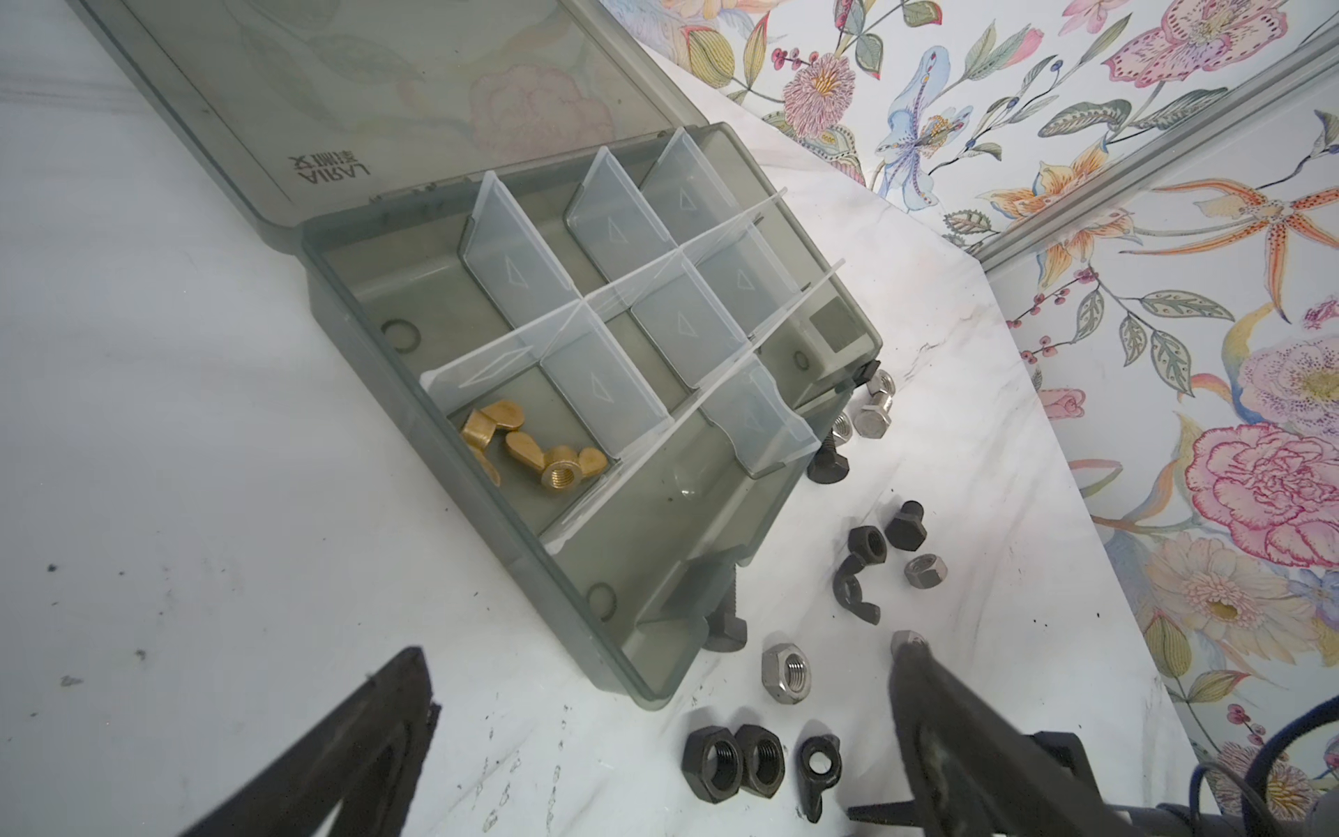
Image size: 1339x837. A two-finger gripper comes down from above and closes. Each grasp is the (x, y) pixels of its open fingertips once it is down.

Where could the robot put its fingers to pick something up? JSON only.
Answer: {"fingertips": [[727, 695], [729, 827]]}

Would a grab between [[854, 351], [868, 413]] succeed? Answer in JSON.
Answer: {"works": false, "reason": "finger_hits_object"}

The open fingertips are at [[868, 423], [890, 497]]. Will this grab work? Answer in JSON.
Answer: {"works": false, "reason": "finger_hits_object"}

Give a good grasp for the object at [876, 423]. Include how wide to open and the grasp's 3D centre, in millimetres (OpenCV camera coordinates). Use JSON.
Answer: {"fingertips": [[862, 448], [870, 403]], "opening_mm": 49, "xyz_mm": [165, 14, 382]}

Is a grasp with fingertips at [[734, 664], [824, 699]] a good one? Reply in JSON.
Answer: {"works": true}

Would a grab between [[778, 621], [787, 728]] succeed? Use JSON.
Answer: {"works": true}

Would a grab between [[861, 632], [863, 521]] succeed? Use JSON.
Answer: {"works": true}

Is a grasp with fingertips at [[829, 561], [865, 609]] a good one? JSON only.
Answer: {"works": false, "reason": "finger_hits_object"}

